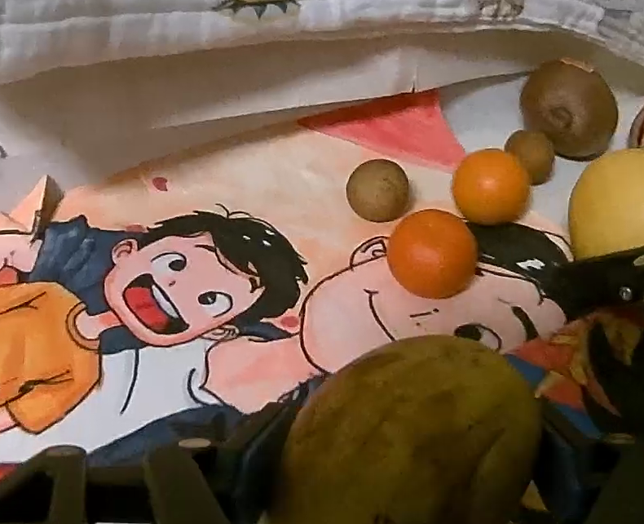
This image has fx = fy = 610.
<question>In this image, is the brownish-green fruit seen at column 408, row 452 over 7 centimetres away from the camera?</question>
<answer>Yes.</answer>
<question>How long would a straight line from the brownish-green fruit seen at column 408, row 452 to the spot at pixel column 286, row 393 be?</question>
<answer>Roughly 8.5 centimetres.</answer>
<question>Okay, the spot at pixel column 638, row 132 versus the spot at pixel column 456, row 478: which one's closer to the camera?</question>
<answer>The spot at pixel column 456, row 478, it seems.</answer>
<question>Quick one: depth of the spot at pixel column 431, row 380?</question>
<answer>It's about 12.0 centimetres away.</answer>
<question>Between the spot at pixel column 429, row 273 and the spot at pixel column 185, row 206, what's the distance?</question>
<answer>Around 11.7 centimetres, point to point.</answer>
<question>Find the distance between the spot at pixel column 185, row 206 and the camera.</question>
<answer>Around 26.7 centimetres.</answer>
